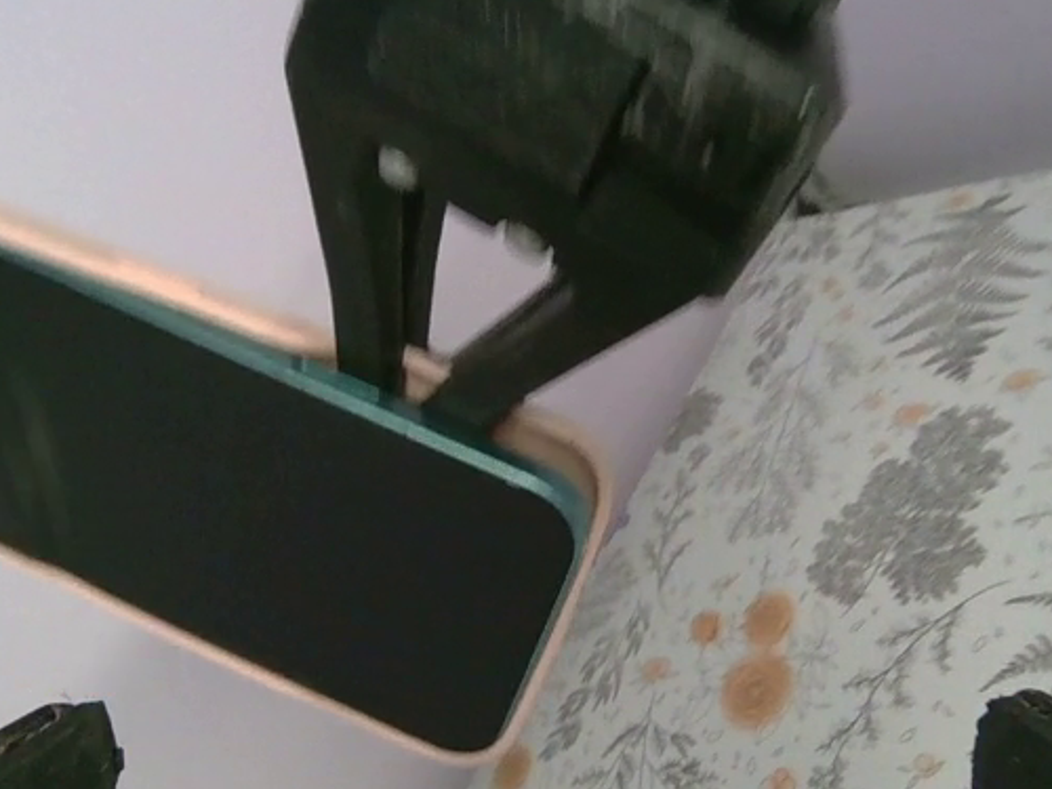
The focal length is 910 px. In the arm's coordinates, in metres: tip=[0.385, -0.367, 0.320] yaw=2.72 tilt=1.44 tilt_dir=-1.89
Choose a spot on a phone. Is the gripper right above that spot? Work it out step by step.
Phone: pixel (196, 497)
Where the gripper would land: below the image
Gap right in the image ~ -0.068 m
Gap up in the image ~ 0.076 m
Image right, in the arm's axes = (cos(yaw), sin(yaw)) = (cos(2.72), sin(2.72)) = (-0.912, 0.409)
Image up, in the arm's axes = (-sin(yaw), cos(yaw)) = (-0.409, -0.912)
Move = gap right * image right + gap up * image up = -0.068 * (-0.912, 0.409) + 0.076 * (-0.409, -0.912) = (0.031, -0.097) m
Goal = tip + move = (0.385, -0.367) + (0.031, -0.097) = (0.416, -0.464) m
Length of the move = sqrt(0.031**2 + (-0.097)**2) = 0.102 m
Lined up (within 0.02 m)? 0.102 >= 0.02, so no
